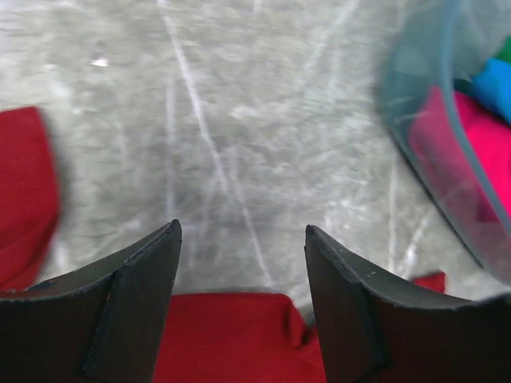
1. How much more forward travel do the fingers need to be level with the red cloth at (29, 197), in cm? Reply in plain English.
Approximately 1.3 centimetres.
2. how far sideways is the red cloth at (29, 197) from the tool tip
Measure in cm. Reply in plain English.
Best guess: 10.5 centimetres to the left.
